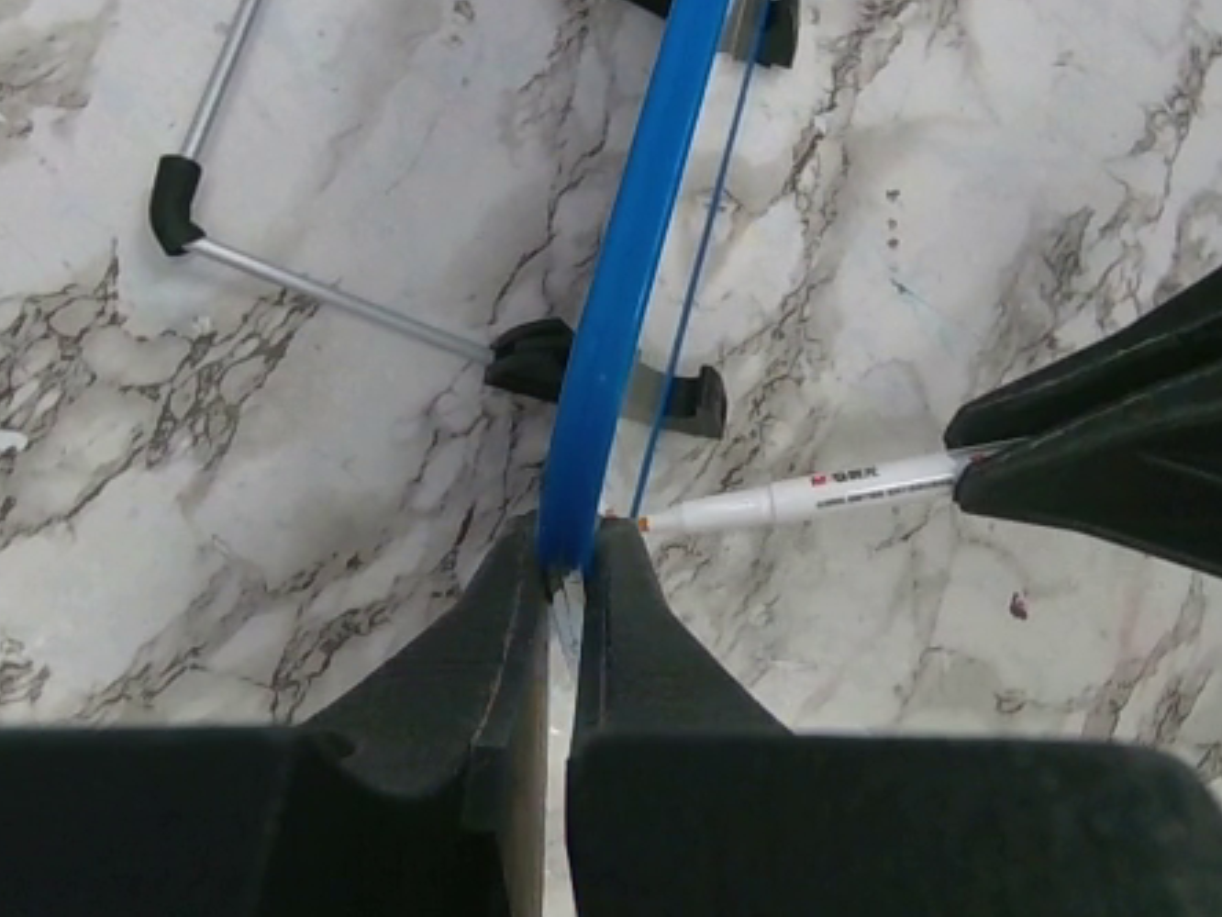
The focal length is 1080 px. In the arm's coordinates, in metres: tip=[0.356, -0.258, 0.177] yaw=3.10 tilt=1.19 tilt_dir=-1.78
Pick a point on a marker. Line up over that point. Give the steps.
Marker: at (857, 488)
Spot straight below the gripper: (370, 630)
Gap right in the image: about 0.088 m
Gap up in the image: about 0.027 m
Image right, in the arm's axes = (cos(yaw), sin(yaw)) = (cos(3.10), sin(3.10)) = (-0.999, 0.042)
Image up, in the arm's axes = (-sin(yaw), cos(yaw)) = (-0.042, -0.999)
Move = gap right * image right + gap up * image up = 0.088 * (-0.999, 0.042) + 0.027 * (-0.042, -0.999) = (-0.089, -0.023) m
Target = tip + move = (0.356, -0.258) + (-0.089, -0.023) = (0.267, -0.281) m
Distance to move = sqrt((-0.089)^2 + (-0.023)^2) = 0.092 m
Lined up already (within 0.02 m)? 0.092 >= 0.02, so no
